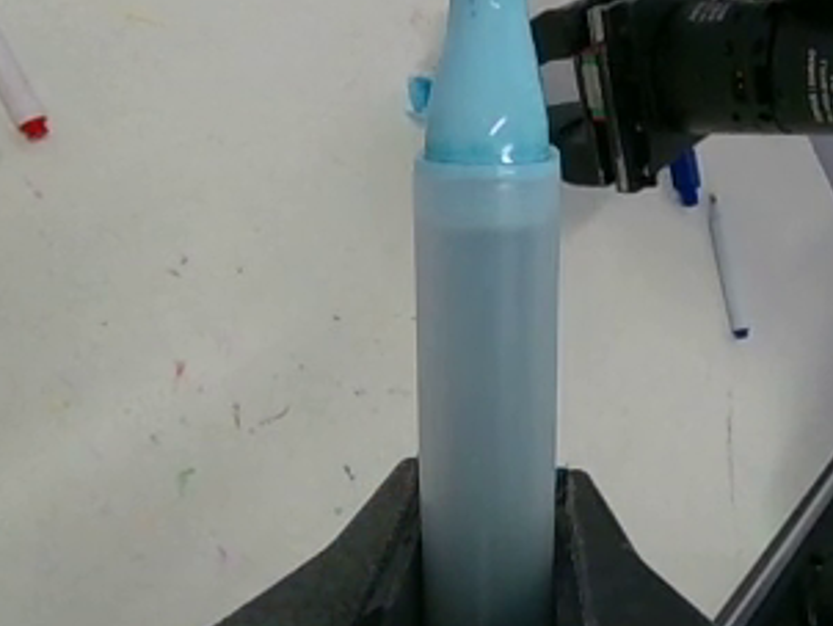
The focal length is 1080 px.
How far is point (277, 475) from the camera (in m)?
0.407
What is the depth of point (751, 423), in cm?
62.9
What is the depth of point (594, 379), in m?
0.543
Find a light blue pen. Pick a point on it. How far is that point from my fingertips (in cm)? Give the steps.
Where the fingertips would meet: pixel (502, 488), depth: about 14.9 cm
Light blue pen: pixel (486, 357), depth: about 10.5 cm
Ahead = object depth - fingertip depth = 10.5 - 14.9 = -4.4 cm
Right of the fingertips: about 0.0 cm
Down from the fingertips: about -1.8 cm
Distance = sqrt(ahead^2 + right^2 + down^2) = sqrt((-4.4)^2 + 0.0^2 + (-1.8)^2) = 4.8 cm
